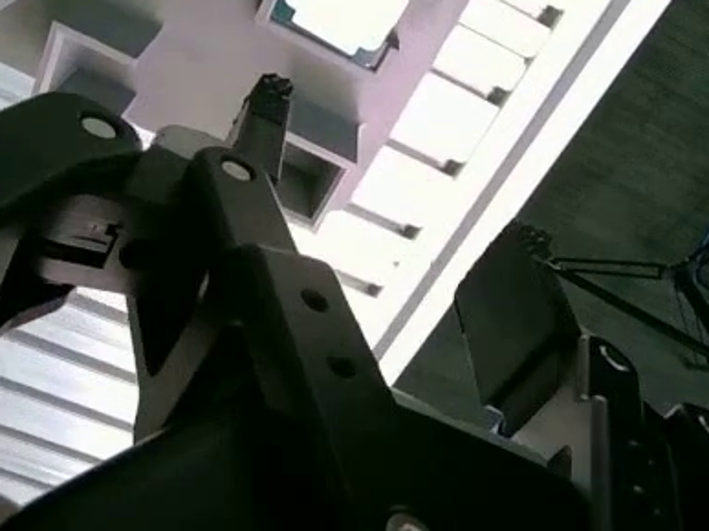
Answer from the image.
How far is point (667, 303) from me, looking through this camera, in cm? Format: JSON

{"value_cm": 136.0}

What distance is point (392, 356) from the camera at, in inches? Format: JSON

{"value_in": 16.0}

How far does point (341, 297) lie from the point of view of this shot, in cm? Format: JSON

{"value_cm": 9.0}

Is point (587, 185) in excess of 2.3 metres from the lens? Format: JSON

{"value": false}

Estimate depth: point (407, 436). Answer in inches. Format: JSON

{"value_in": 3.0}

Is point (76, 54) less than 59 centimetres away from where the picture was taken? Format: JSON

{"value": true}

